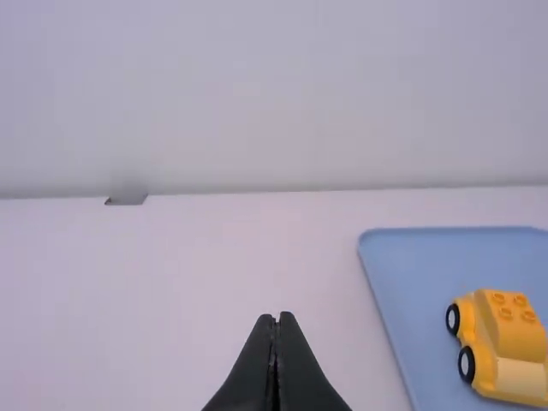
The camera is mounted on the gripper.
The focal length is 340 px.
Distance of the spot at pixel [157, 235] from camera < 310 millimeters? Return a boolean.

False

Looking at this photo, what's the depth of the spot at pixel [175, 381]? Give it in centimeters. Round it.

Measured from the camera, the spot at pixel [175, 381] is 29 centimeters away.

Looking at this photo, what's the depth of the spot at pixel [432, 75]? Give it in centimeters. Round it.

Relative to the camera, the spot at pixel [432, 75] sits at a depth of 51 centimeters.

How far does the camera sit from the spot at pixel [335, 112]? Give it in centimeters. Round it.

The camera is separated from the spot at pixel [335, 112] by 53 centimeters.

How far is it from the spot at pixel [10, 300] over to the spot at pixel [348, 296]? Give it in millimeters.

The spot at pixel [348, 296] lies at a distance from the spot at pixel [10, 300] of about 375 millimeters.

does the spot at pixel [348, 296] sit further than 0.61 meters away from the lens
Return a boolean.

False

